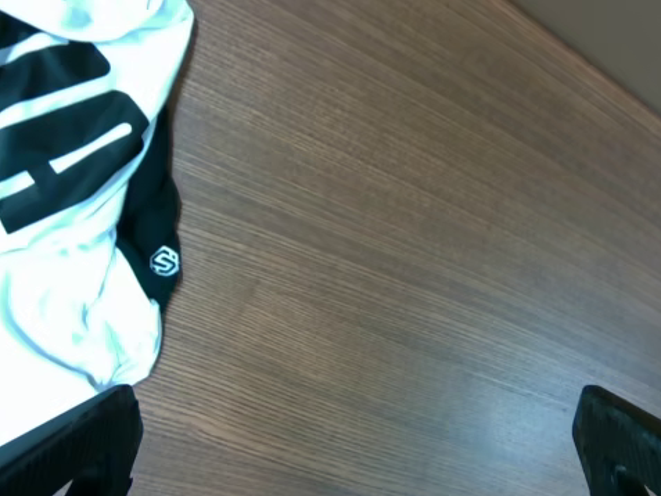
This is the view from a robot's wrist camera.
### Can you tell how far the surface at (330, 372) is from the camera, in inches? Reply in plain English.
The estimated depth of the surface at (330, 372) from the camera is 11.7 inches.

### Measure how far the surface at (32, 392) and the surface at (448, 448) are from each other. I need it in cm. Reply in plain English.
The surface at (448, 448) lies at a distance from the surface at (32, 392) of about 25.8 centimetres.

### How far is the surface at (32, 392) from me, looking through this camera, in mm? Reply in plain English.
The surface at (32, 392) has a depth from the camera of 232 millimetres.

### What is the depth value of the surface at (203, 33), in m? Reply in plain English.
The surface at (203, 33) lies at roughly 0.284 metres from the camera.

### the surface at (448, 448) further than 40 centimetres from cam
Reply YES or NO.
NO

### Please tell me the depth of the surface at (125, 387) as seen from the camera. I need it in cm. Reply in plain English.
From the viewpoint of this photo, the surface at (125, 387) is 9.4 centimetres away.

